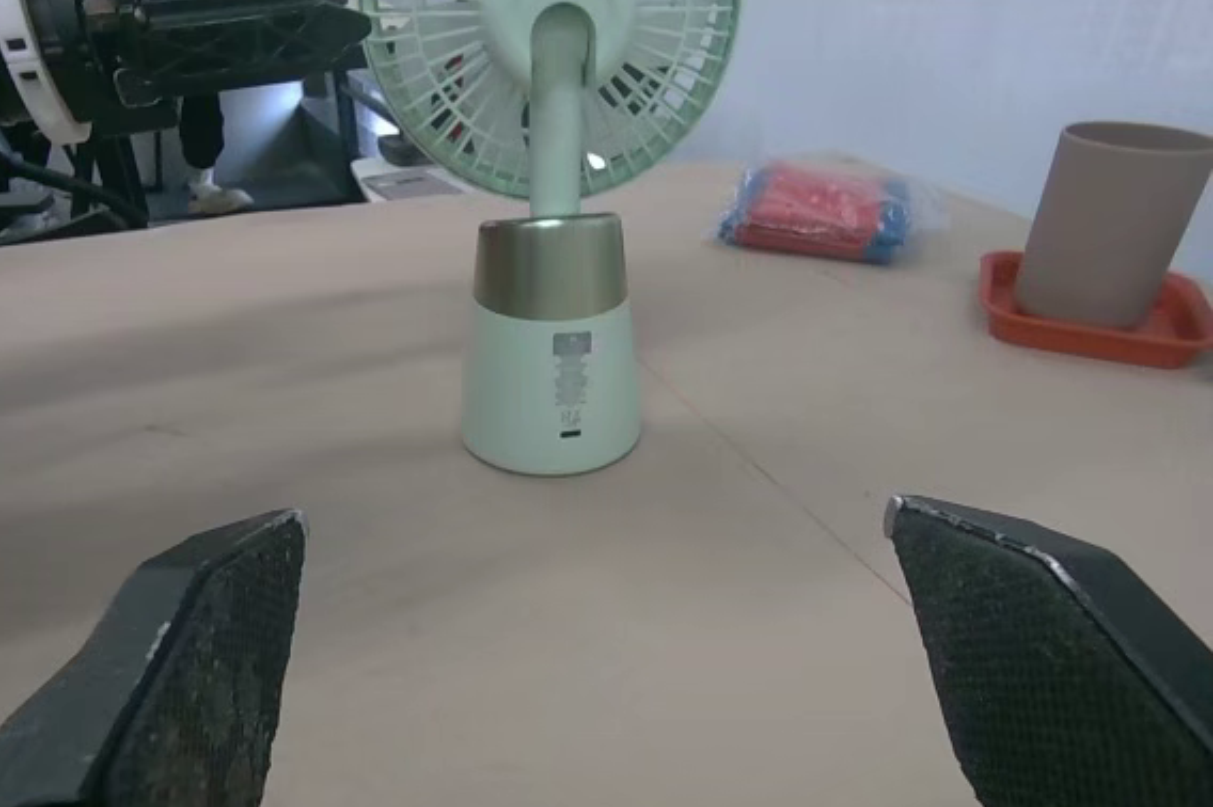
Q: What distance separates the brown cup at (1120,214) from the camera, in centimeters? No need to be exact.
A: Approximately 41 cm.
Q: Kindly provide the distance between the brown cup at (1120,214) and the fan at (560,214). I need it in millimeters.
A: The distance is about 302 mm.
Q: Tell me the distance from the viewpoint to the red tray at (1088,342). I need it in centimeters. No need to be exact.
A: Close to 43 cm.
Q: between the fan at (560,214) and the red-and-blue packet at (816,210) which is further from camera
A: It would be the red-and-blue packet.
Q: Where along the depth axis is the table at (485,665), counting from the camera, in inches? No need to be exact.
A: 10 in, roughly.
